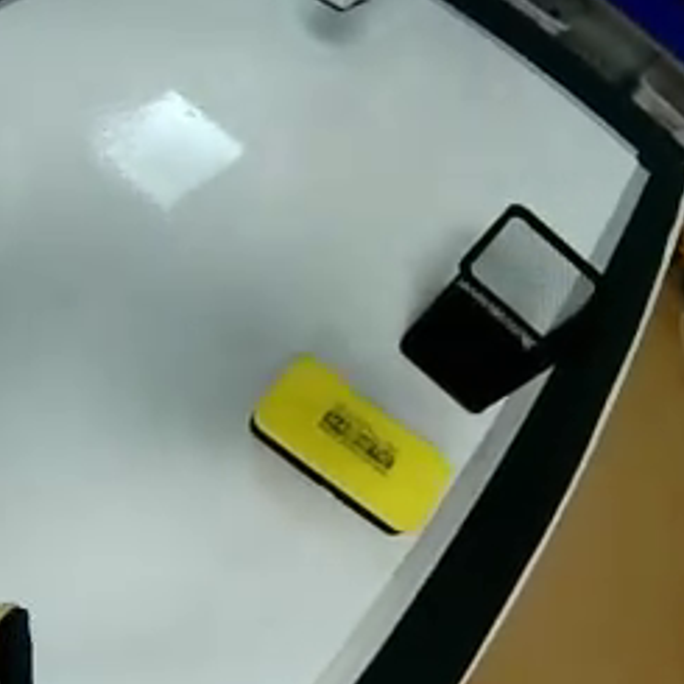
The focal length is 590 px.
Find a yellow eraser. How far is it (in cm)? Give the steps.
Location: (339, 436)
Edges: (271, 385), (434, 508)
Span in pixels = √((434 − 271)² + (508 − 385)²) = 204 px
Real span ≈ 11.1 cm
Depth = focal length × real span / span in pixels = 590 × 11.1 / 204 = 32.1 cm
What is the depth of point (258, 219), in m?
0.386
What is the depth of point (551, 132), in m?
0.548
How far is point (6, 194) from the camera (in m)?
0.332
